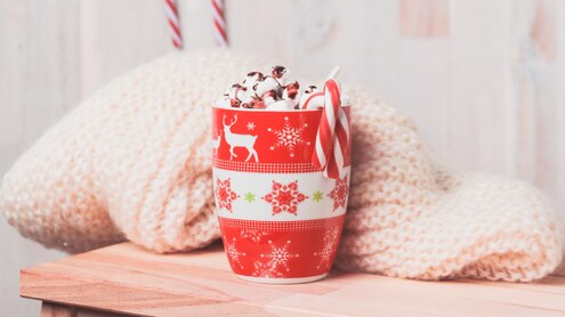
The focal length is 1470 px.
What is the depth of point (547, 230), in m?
0.89
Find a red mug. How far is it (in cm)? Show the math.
Position in the image: (276, 196)
Opposite edges: (253, 110), (297, 281)
Size in pixels = √((297 - 253)² + (281 - 110)²) = 177 px
True size ≈ 10.8 cm
Distance from the camera = focal length · true size / size in pixels = 1470 · 10.8 / 177 = 89.7 cm
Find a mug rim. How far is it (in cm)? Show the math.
Position in the image: (265, 111)
Opposite edges: (212, 107), (349, 107)
Size in pixels = 349 - 212 = 137 px
True size ≈ 8.5 cm
Distance from the camera = focal length · true size / size in pixels = 1470 · 8.5 / 137 = 91.2 cm
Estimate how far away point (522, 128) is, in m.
1.26
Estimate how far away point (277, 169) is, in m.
0.89
